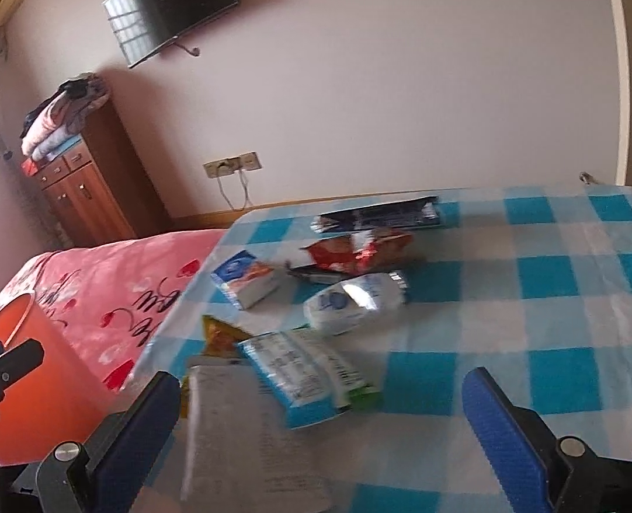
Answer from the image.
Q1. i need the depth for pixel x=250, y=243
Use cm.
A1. approximately 49.3 cm

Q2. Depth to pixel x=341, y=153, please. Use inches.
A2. approximately 60.4 in

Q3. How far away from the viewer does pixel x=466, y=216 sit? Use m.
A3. approximately 0.388 m

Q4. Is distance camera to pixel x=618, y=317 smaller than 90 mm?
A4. nope

